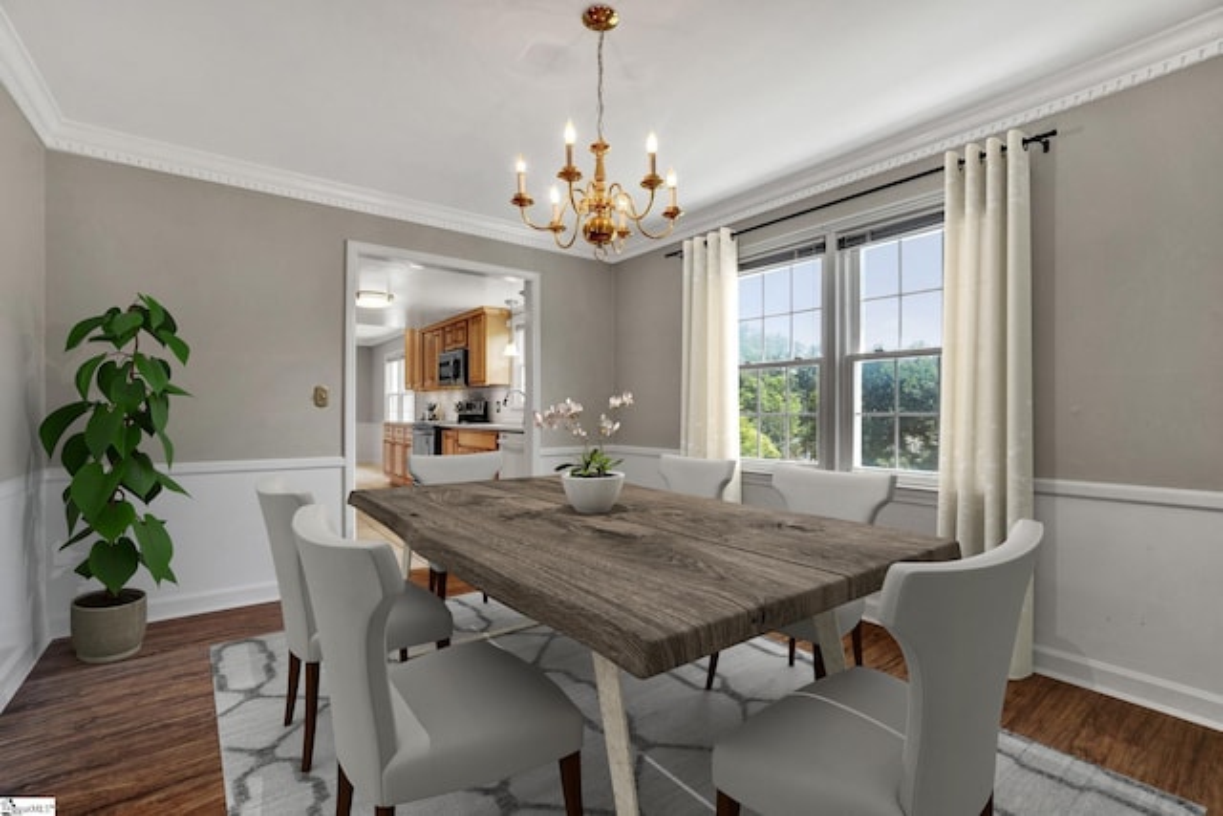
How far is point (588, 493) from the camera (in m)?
1.96
